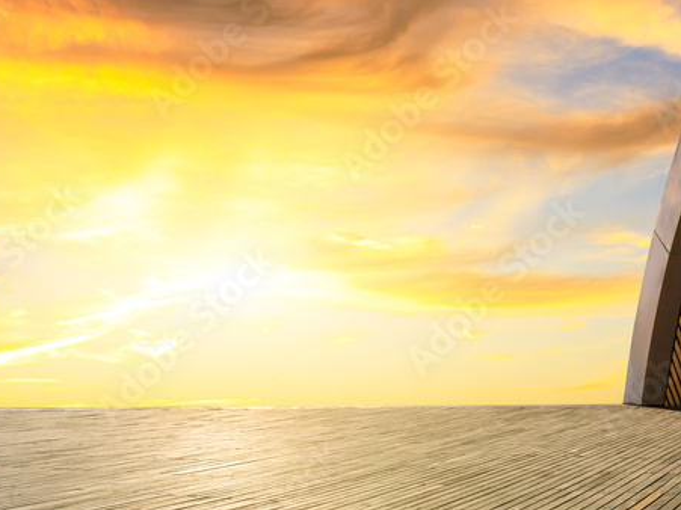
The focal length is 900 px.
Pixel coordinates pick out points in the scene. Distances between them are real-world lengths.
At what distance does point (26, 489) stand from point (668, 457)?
7.66m

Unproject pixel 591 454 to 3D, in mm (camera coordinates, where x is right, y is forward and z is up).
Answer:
(3190, 11310, -2561)

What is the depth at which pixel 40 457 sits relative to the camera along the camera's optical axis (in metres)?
10.7

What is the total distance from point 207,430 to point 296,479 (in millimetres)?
5440

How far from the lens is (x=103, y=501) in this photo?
7.82 m

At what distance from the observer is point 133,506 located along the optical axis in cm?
762

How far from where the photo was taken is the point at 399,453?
37.3 feet

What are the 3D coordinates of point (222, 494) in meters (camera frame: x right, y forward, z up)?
(-1.11, 8.29, -2.26)

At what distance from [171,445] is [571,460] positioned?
5274 millimetres

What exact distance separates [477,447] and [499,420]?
457 cm

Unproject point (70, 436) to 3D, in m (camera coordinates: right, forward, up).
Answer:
(-4.04, 13.15, -2.72)

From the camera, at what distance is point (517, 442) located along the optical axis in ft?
41.5

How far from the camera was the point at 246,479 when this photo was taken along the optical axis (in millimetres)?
9189

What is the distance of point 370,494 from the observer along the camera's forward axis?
823cm

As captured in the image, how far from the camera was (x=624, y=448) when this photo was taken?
12035 mm

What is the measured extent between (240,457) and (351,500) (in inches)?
128

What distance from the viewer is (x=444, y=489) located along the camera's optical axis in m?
8.48
